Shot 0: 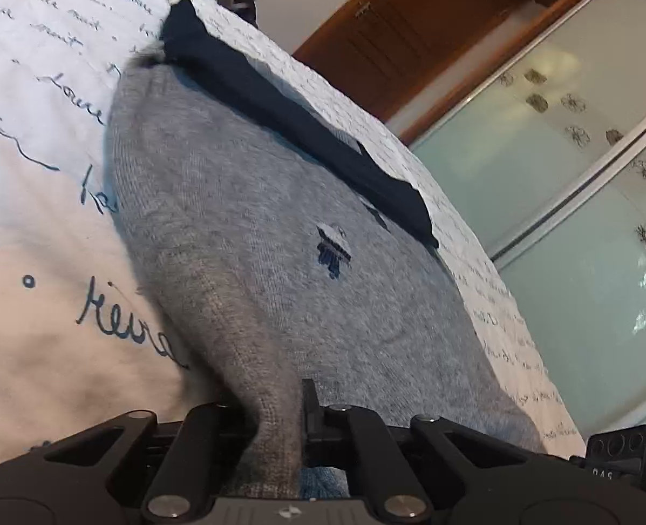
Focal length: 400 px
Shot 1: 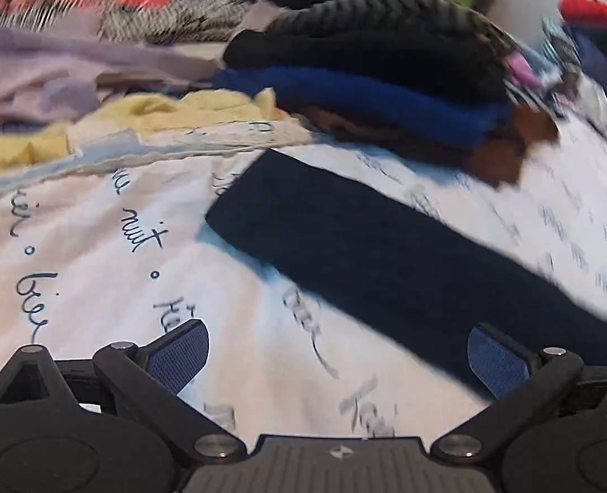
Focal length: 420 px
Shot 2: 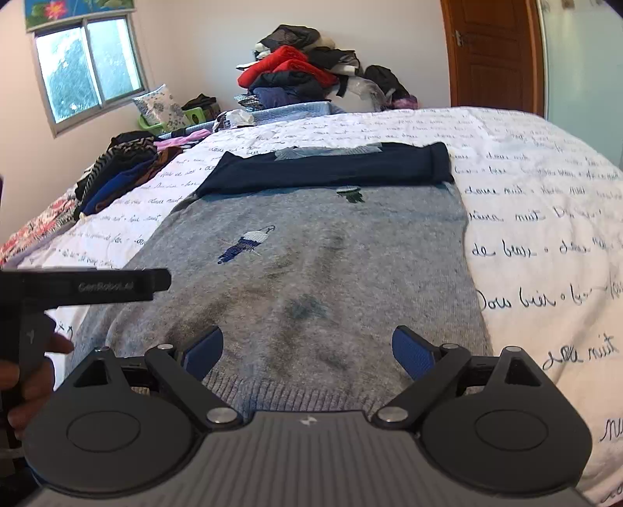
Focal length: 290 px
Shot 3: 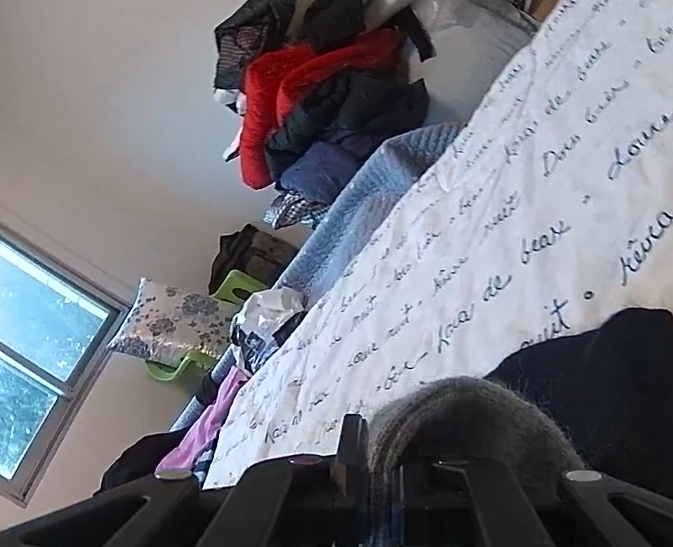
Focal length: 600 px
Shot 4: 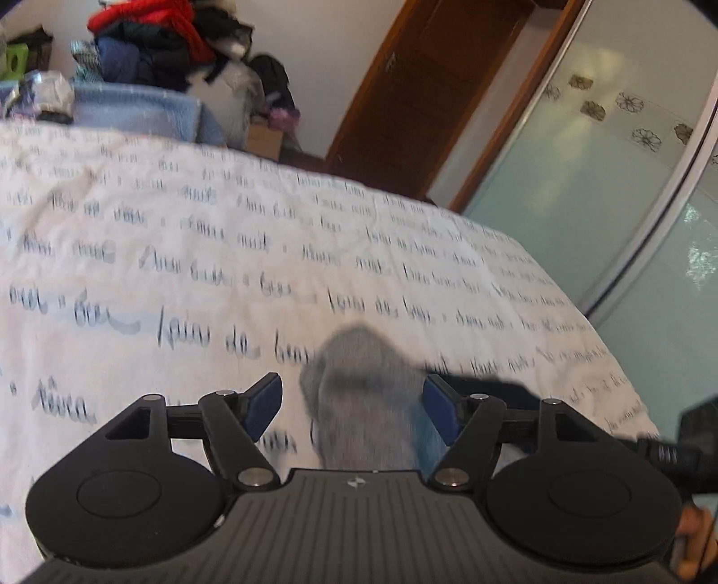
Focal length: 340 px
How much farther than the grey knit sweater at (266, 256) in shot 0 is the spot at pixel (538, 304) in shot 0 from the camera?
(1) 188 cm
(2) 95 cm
2
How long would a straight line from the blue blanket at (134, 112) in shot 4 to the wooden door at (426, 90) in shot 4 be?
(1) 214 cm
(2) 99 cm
1
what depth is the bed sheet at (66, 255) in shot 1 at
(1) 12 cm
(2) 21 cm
2
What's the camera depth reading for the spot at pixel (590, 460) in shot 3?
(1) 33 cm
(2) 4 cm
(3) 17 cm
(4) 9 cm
3
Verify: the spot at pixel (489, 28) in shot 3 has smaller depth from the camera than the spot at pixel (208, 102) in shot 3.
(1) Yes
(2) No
1
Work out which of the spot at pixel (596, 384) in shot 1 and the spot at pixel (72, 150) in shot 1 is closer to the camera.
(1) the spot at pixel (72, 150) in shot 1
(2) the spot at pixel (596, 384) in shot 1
2
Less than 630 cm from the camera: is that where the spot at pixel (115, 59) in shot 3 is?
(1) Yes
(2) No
1
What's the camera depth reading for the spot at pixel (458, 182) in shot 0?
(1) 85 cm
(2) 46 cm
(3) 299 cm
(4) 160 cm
4
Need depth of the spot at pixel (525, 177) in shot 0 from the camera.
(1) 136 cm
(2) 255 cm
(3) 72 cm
1
